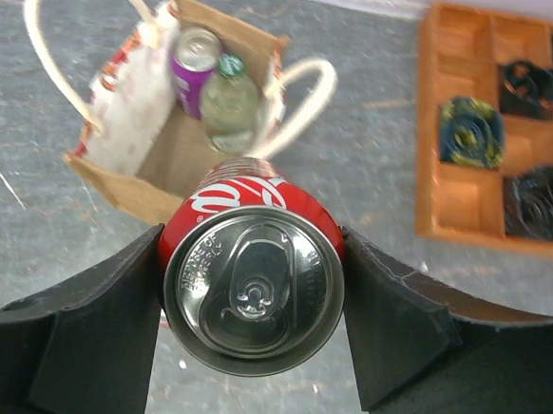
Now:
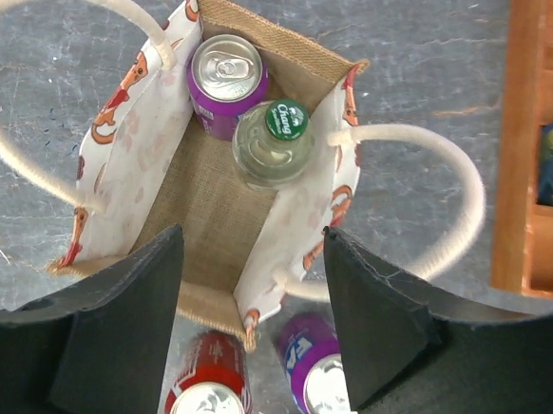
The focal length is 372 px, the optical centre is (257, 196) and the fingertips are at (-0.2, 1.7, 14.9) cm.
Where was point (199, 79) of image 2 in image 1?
[178, 59]
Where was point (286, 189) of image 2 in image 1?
[244, 149]
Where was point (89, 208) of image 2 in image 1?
[95, 126]
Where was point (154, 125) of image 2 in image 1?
[145, 95]
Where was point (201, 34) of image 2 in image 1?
[181, 29]
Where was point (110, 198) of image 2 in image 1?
[109, 136]
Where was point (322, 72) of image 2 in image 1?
[261, 50]
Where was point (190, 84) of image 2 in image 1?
[173, 65]
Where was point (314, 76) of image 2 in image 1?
[257, 54]
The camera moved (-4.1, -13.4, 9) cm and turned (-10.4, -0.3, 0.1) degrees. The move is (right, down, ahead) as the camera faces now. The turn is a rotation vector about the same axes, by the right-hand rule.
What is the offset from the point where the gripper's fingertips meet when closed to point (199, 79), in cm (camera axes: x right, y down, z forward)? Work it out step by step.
Match in image 1: (178, 59)
Lens distortion: small
Without the rotation = (178, 59) rotated by (10.4, 0.3, -0.1) degrees = (173, -24)
Shift in y = -24 - 79 = -103 px
Pixels from centre = -24 - 196 = -220 px
Depth = (focal length · move down - pixels from centre · move ahead) / shift = (372 · (-13.4) - (-220) · 9) / (-103) = (-4984.8 - (-1980)) / (-103) = -3004.8 / (-103) = 29.2 cm
Right of the camera = (x - centre x) · depth / focal length = (199 - 257) · 29.2 / 372 = -4.6 cm
Down from the camera = (y - centre y) · depth / focal length = (79 - 196) · 29.2 / 372 = -9.2 cm
From the fingertips = (right, down, depth) - fingertips = (-4.6, -9.2, 29.2) - (-0.2, 1.7, 14.9) = (-4.4, -10.9, 14.3) cm
If I closed now, would that point be between the fingertips? no
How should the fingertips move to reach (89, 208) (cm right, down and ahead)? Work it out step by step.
Match in image 1: (95, 126)
Lens distortion: small
Without the rotation = (95, 126) rotated by (10.4, 0.3, -0.1) degrees = (89, 53)
Shift in y = 53 - 208 = -155 px
Pixels from centre = 53 - 196 = -143 px
Depth = (focal length · move down - pixels from centre · move ahead) / shift = (372 · (-13.4) - (-143) · 9) / (-155) = (-4984.8 - (-1287)) / (-155) = -3697.8 / (-155) = 23.9 cm
Right of the camera = (x - centre x) · depth / focal length = (89 - 257) · 23.9 / 372 = -10.8 cm
Down from the camera = (y - centre y) · depth / focal length = (208 - 196) · 23.9 / 372 = 0.8 cm
From the fingertips = (right, down, depth) - fingertips = (-10.8, 0.8, 23.9) - (-0.2, 1.7, 14.9) = (-10.6, -0.9, 9.0) cm
If I closed now, would that point be between the fingertips? no
